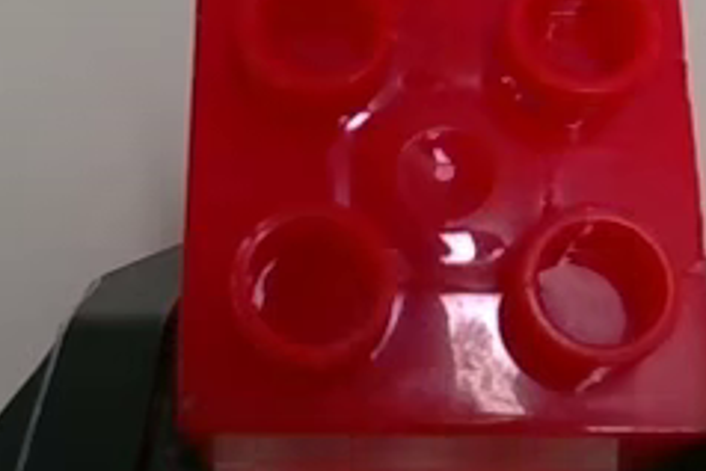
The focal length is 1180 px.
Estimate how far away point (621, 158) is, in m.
0.073
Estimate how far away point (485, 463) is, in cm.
8.1
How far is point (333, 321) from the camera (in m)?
0.069
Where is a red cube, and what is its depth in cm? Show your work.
Position in the image: (440, 202)
Edge pixels: (187, 193), (697, 198)
Size in pixels = √((697 − 187)² + (198 − 193)²) = 510 px
Actual size ≈ 3.2 cm
Distance from the camera = focal length × actual size ÷ size in pixels = 1180 × 3.2 ÷ 510 = 7.4 cm
